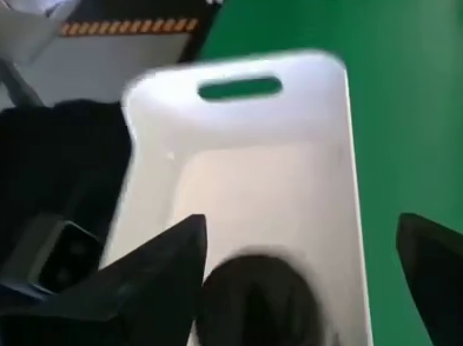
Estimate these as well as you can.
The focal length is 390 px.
(1) Please give the three-axis offset from the jaws to the dark-topped spice jar at x=259, y=312. Answer in a sentence.
Solution: Measured from the fingertips in the gripper frame, the dark-topped spice jar at x=259, y=312 lies 1.3 cm left, 4.3 cm down and 1.6 cm forward.
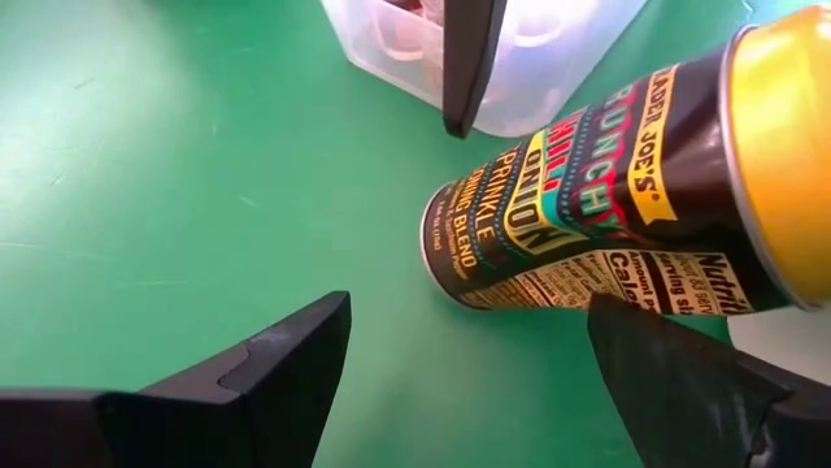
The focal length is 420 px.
(2) Please give the three-axis offset from the jaws to the yellow lid at x=790, y=150. Answer in a sentence.
Solution: Measured from the fingertips in the gripper frame, the yellow lid at x=790, y=150 lies 4.3 cm right, 4.7 cm up and 3.7 cm back.
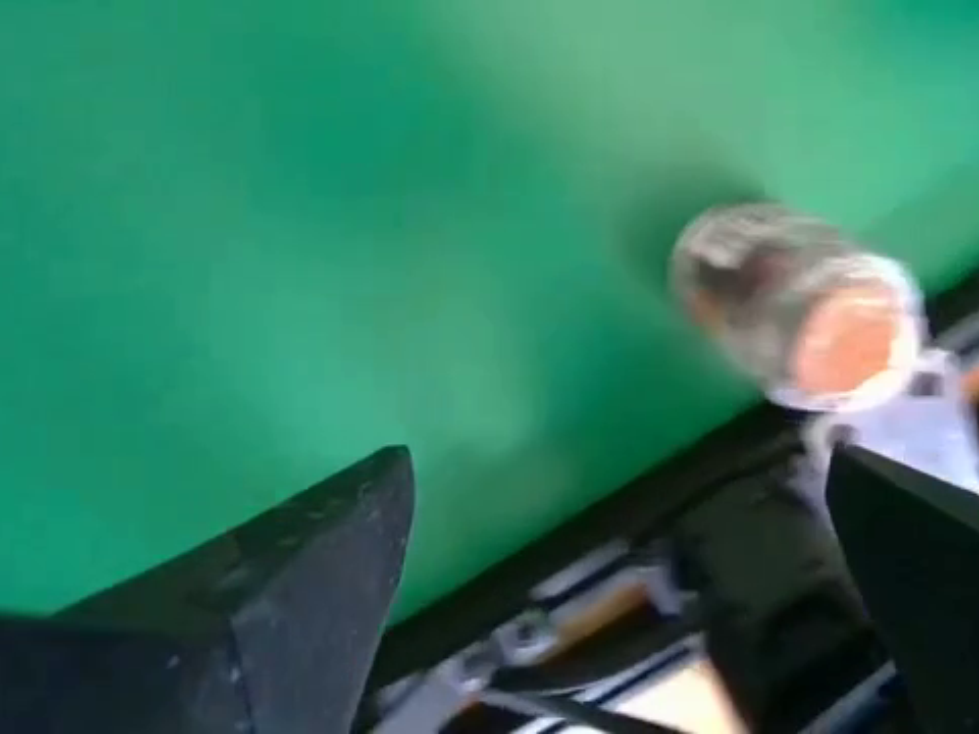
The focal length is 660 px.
(3) Please give the three-axis offset from the jaws to the brownish-topped jar at x=796, y=306. Answer in a sentence.
Solution: Measured from the fingertips in the gripper frame, the brownish-topped jar at x=796, y=306 lies 4.0 cm right, 1.6 cm up and 4.4 cm forward.
